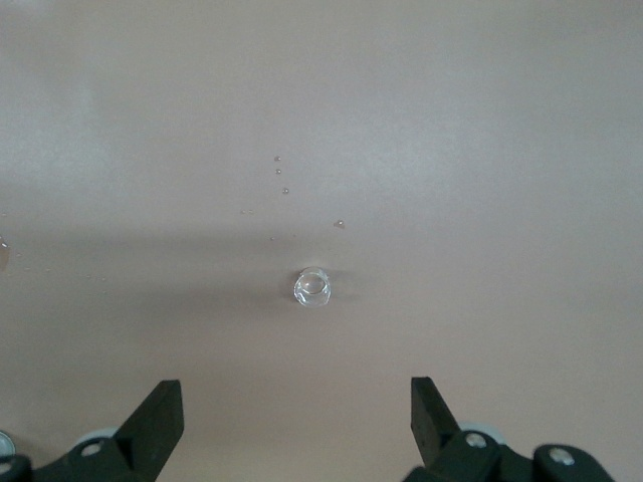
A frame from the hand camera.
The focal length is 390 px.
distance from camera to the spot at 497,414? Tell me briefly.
Somewhere near 24.9 inches.
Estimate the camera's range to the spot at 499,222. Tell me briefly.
The camera is 23.2 inches from the spot at 499,222.
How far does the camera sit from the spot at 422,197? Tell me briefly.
23.1 inches or so.
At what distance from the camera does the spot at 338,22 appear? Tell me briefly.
Roughly 21.8 inches from the viewpoint.
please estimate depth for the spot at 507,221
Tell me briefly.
That's 23.2 inches.
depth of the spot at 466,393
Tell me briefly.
Its depth is about 24.7 inches.
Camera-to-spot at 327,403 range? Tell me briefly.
Close to 24.8 inches.
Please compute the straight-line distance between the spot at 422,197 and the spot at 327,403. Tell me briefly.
The distance is about 14.3 inches.
